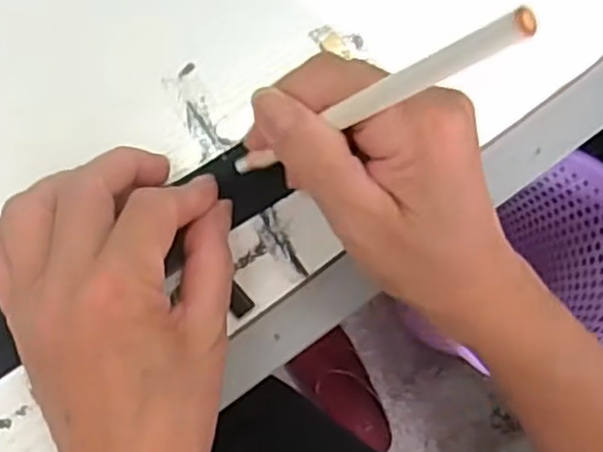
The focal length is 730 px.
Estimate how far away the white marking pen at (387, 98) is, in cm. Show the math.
Edges: (237, 166), (535, 18)
Actual span parallel to the image plane ≈ 11.5 cm
Span in pixels = √((535 − 237)² + (166 − 18)²) = 333 px
Depth = focal length × actual span ÷ span in pixels = 730 × 11.5 ÷ 333 = 25.2 cm
